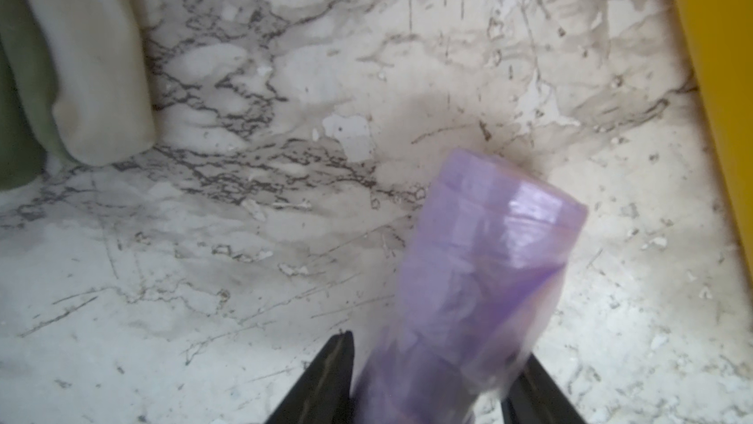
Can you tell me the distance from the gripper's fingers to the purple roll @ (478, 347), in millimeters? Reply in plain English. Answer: The separation between the fingertips and the purple roll @ (478, 347) measures 29 millimeters.
